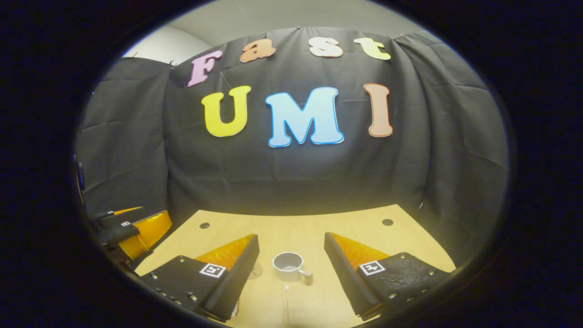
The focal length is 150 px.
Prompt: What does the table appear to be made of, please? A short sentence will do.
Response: The table seems to be made of light wood or a wood-look laminate.

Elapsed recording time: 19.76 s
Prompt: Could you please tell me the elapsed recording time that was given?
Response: It is 19.76 s.

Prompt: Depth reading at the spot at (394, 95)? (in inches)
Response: 21.9

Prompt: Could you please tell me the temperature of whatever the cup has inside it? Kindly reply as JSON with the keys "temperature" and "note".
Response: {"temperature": null, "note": "Sorry, the temperature can't be told from a photo."}

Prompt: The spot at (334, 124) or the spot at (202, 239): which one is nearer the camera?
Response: spot at (202, 239)

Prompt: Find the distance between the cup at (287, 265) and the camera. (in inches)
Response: 13.3

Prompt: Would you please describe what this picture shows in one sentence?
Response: A fisheye view shows a gripper's black and orange jaws on either side of a small cup on a light table, with colourful letters reading "Fast UMI" on a dark curtain behind.

